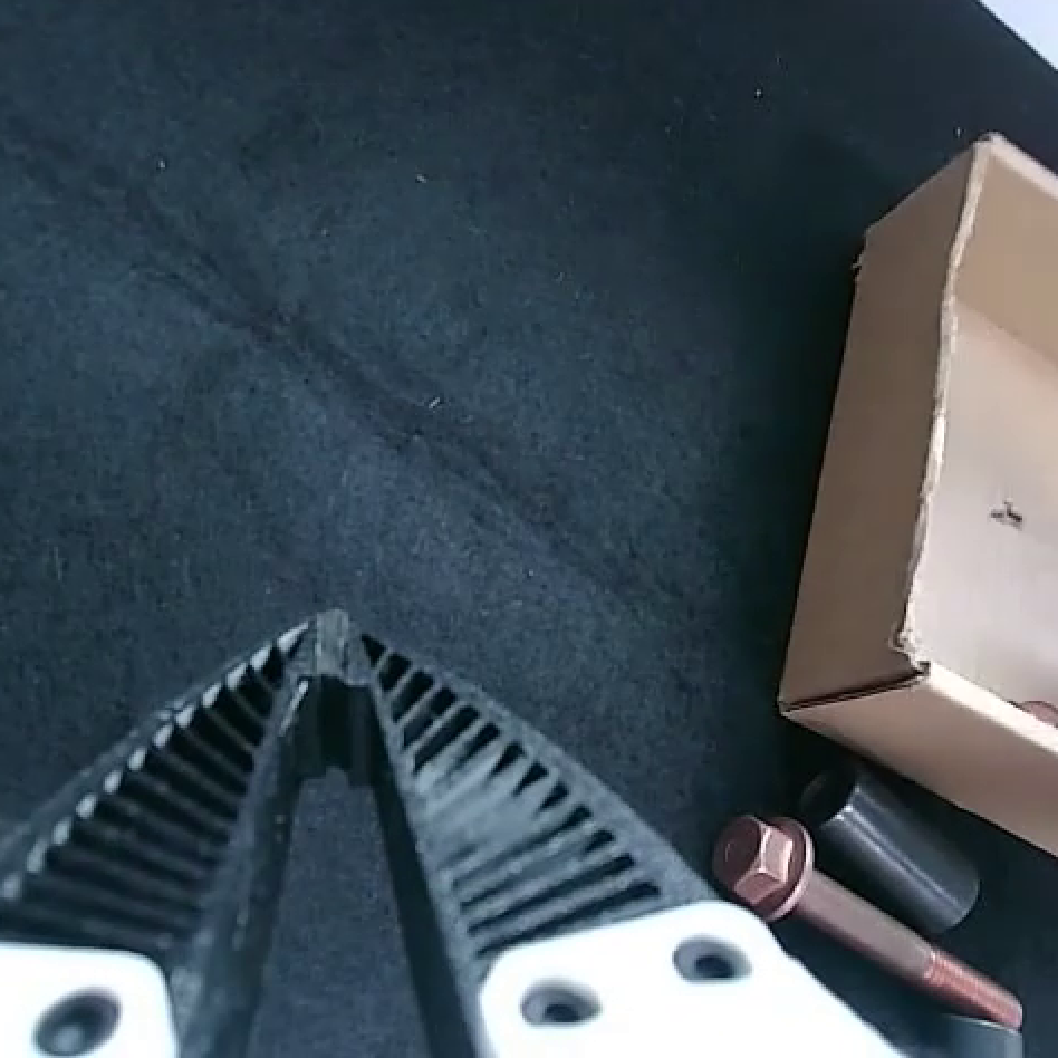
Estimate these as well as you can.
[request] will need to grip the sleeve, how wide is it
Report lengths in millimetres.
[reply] 19
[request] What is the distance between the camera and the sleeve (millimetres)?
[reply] 195
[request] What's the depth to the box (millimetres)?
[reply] 221
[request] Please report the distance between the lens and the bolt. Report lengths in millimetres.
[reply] 188
